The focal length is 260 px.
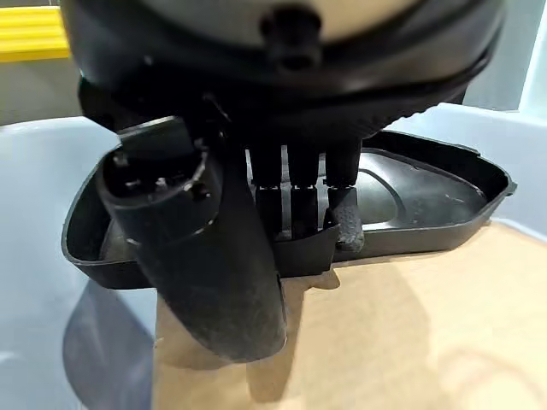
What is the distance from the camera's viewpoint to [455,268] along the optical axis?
0.14 metres

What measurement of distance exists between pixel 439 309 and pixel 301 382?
7.4 cm

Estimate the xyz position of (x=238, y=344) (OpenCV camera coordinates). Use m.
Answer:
(-0.010, 0.038, 0.075)

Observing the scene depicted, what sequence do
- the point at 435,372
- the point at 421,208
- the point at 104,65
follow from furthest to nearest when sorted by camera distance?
the point at 421,208
the point at 435,372
the point at 104,65

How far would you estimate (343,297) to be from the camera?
0.403 feet

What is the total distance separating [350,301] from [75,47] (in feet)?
0.41

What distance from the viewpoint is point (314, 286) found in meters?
0.13

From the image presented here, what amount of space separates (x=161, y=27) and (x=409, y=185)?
207 millimetres

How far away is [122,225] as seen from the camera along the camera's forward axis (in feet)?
0.15

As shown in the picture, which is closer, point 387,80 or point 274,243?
point 387,80

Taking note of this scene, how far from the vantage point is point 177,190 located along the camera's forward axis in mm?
45

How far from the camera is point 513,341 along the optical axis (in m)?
0.11

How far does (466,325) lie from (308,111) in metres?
0.12

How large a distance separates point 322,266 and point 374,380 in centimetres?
5.1

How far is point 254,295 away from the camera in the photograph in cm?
6.7

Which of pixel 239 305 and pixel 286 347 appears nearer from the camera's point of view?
pixel 239 305

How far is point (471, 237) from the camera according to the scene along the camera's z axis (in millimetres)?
158

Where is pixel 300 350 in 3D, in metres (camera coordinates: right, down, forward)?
(0.011, 0.055, 0.104)

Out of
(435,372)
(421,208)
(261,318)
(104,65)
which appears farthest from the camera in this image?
(421,208)

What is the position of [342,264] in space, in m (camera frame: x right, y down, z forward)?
(0.037, 0.028, 0.140)

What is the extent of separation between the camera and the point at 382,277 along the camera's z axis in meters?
0.13

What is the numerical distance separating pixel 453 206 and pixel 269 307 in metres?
0.17

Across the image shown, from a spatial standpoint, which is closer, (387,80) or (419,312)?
(387,80)
